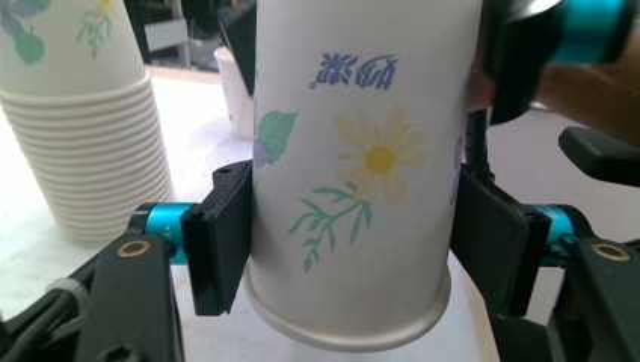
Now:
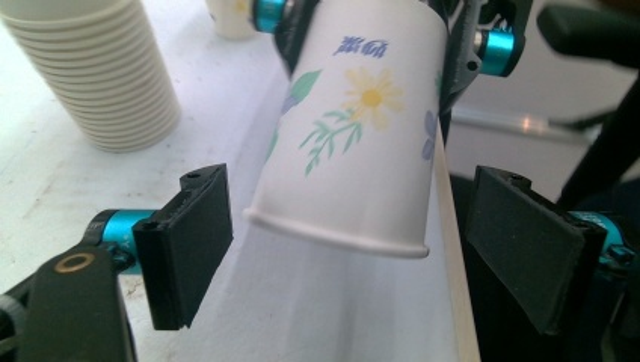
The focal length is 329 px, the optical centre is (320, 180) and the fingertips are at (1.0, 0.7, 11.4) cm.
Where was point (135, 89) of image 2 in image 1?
[125, 176]
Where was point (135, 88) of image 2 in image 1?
[126, 174]
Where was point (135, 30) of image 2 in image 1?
[137, 115]
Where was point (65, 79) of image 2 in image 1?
[48, 159]
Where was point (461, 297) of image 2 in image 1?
out of view
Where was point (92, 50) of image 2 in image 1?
[84, 130]
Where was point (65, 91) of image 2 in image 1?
[47, 173]
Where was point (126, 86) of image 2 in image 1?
[116, 172]
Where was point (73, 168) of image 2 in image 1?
[29, 261]
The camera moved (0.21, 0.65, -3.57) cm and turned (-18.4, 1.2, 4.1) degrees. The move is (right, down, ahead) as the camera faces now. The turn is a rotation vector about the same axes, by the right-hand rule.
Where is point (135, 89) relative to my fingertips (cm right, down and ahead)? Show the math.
In image 1: (125, 176)
Lens distortion: small
Without the rotation = (125, 176) rotated by (18.4, -1.2, -4.1) degrees = (102, 81)
Disparity in x = 102 - 135 = -33 px
Pixels from centre = 102 - 320 = -218 px
Depth = (focal length * move right - pixels from centre * move ahead) / disparity = (329 * 0.21 - (-218) * (-3.57)) / (-33) = (69.09 - 778.26) / (-33) = -709.17 / (-33) = 21.5 cm
Right of the camera = (x - centre x) * depth / focal length = (135 - 320) * 21.5 / 329 = -12.1 cm
Down from the camera = (y - centre y) * depth / focal length = (89 - 180) * 21.5 / 329 = -5.9 cm
Offset = (right, down, depth) - fingertips = (-12.1, -5.9, 21.5) - (1.0, 0.7, 11.4) = (-13.1, -6.6, 10.1) cm
Between the fingers? no
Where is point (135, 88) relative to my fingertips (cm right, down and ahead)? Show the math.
In image 1: (126, 174)
Lens distortion: small
Without the rotation = (126, 174) rotated by (18.4, -1.2, -4.1) degrees = (102, 79)
Disparity in x = 102 - 135 = -33 px
Pixels from centre = 102 - 320 = -218 px
Depth = (focal length * move right - pixels from centre * move ahead) / disparity = (329 * 0.21 - (-218) * (-3.57)) / (-33) = (69.09 - 778.26) / (-33) = -709.17 / (-33) = 21.5 cm
Right of the camera = (x - centre x) * depth / focal length = (135 - 320) * 21.5 / 329 = -12.1 cm
Down from the camera = (y - centre y) * depth / focal length = (88 - 180) * 21.5 / 329 = -6.0 cm
Offset = (right, down, depth) - fingertips = (-12.1, -6.0, 21.5) - (1.0, 0.7, 11.4) = (-13.1, -6.7, 10.1) cm
Between the fingers? no
